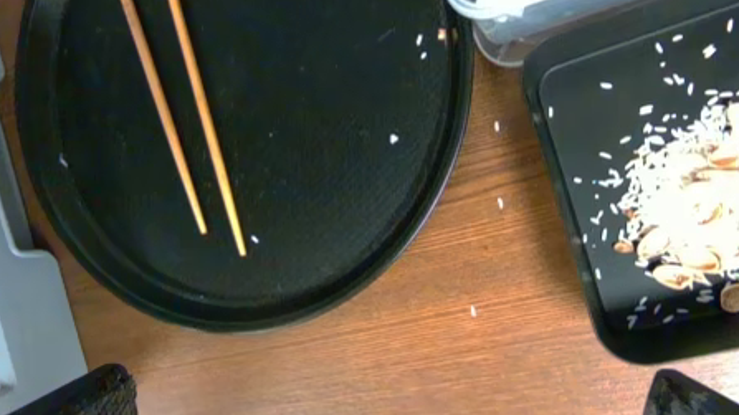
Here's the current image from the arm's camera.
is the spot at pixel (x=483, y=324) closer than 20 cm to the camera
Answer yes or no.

no

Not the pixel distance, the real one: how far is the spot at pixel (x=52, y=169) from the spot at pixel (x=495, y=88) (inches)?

I'd say 14.2 in.

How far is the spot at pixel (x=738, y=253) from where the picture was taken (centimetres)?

Maybe 30.5 cm.

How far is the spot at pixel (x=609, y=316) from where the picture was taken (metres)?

Depth: 0.329 m.

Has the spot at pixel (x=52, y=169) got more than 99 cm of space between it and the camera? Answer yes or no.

no

